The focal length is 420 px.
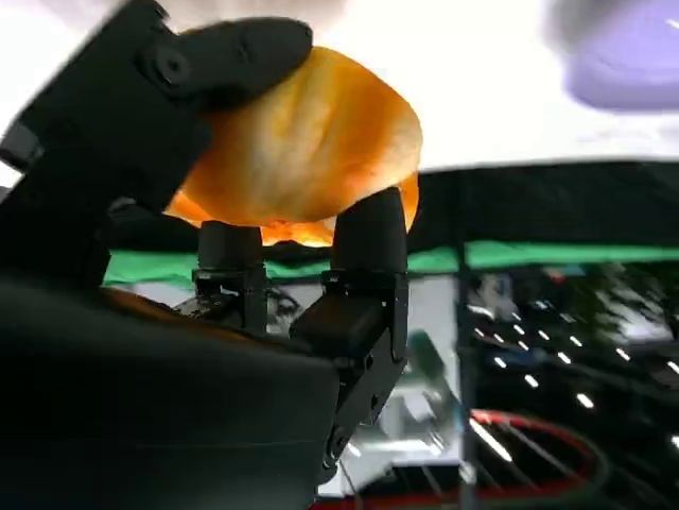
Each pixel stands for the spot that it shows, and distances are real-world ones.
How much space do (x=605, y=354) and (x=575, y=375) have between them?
0.382 m

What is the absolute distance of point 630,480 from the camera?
3591mm

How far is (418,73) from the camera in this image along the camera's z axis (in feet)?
0.798

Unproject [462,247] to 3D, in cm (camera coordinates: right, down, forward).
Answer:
(23.9, -2.4, 81.3)

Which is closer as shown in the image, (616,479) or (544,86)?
(544,86)

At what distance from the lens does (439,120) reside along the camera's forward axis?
1.061ft

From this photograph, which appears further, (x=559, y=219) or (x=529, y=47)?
(x=559, y=219)

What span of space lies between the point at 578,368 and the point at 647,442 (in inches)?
33.00

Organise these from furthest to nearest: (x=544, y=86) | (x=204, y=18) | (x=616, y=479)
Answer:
(x=616, y=479), (x=544, y=86), (x=204, y=18)

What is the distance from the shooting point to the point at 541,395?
4.533 meters

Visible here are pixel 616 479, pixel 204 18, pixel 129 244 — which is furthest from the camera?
pixel 616 479

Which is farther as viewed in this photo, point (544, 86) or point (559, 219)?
point (559, 219)

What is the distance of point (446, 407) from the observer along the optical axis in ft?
4.833

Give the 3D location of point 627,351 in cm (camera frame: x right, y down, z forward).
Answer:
(285.8, 91.5, 409.0)

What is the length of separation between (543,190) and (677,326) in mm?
4037

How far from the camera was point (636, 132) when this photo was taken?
0.383m

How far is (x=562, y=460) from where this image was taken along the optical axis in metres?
3.923

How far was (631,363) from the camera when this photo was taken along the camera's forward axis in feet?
13.374

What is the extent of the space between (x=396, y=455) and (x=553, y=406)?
363.7cm

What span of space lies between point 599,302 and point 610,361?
2.499 ft

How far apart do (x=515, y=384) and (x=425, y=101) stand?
5035 mm

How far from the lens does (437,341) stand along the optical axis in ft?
4.494

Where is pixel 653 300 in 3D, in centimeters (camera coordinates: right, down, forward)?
(282.8, 37.1, 371.7)
